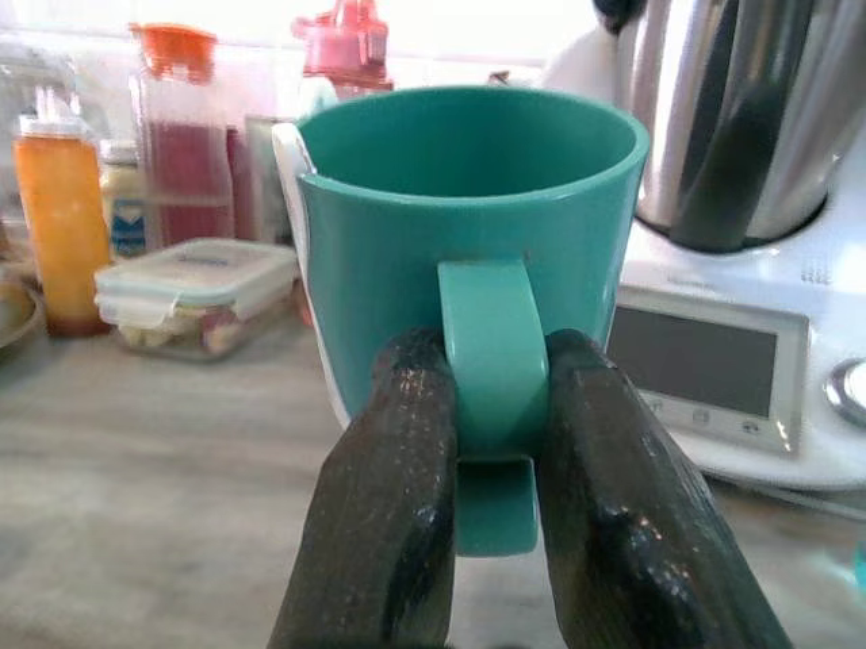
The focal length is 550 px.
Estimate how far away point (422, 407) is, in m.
0.069
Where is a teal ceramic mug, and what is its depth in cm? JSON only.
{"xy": [467, 212], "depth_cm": 8.8}
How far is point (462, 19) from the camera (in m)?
0.574
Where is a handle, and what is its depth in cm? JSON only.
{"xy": [491, 323], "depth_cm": 8.2}
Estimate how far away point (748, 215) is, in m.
0.300
